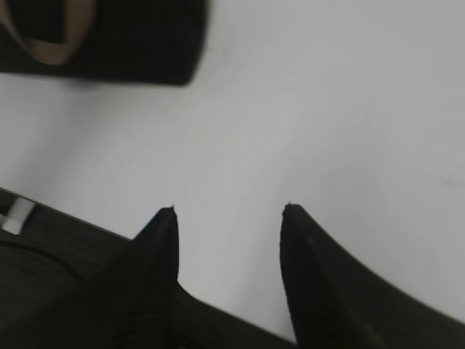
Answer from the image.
In image terms, is the bag @ (x=131, y=43) left of the end effector? (yes/no)
yes
if the hand moves 130 millimetres straight ahead, does it still fall short of the bag @ (x=131, y=43)
(yes/no)
yes
